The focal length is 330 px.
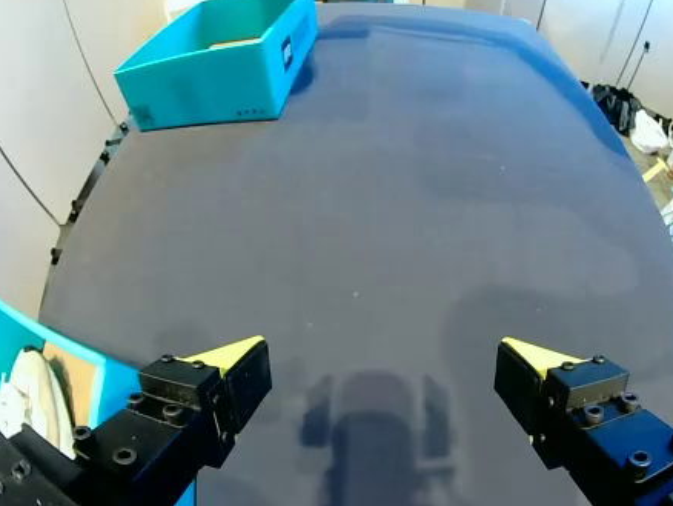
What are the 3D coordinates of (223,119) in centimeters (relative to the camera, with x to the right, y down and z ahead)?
(-19.7, -21.7, 49.3)

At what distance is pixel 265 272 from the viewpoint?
1.153ft

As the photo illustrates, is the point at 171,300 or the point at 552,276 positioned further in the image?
the point at 171,300

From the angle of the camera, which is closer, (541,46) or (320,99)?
(320,99)

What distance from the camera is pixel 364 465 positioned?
244 millimetres

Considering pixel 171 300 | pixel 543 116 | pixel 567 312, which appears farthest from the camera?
pixel 543 116

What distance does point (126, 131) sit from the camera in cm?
187.9

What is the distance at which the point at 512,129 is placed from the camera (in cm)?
44.1

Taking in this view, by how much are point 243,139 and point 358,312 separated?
326 mm

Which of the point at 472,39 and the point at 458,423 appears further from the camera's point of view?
the point at 472,39

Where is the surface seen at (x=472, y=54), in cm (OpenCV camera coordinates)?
(29.3, -44.3, 58.2)

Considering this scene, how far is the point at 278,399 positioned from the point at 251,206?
0.232 m

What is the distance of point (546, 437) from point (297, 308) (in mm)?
281

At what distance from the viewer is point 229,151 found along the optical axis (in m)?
0.460

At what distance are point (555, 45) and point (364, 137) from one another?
2.205 metres

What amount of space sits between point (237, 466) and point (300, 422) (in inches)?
3.19

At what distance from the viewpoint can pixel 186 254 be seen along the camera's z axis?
372mm

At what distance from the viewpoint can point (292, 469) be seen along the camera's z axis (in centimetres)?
24.7

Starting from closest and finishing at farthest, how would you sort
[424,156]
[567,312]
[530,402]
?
[530,402]
[567,312]
[424,156]

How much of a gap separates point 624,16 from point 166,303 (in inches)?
107.41

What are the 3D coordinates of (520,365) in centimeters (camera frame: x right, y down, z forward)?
(5.5, 3.6, 8.4)

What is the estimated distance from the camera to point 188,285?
0.351 meters

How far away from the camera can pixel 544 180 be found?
382mm
